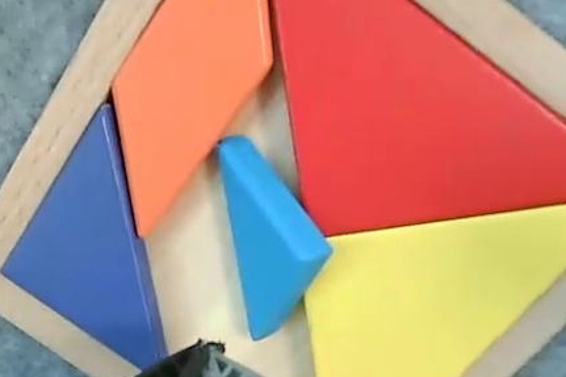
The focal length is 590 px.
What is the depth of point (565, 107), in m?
0.117
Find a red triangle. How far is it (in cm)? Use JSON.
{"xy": [410, 100], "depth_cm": 12.0}
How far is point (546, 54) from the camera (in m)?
0.116
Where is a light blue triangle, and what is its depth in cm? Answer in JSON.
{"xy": [265, 237], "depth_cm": 12.5}
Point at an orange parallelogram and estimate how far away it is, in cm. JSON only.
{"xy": [193, 79], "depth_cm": 12.3}
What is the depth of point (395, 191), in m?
0.126
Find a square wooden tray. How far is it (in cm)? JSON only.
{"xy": [72, 110], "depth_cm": 13.0}
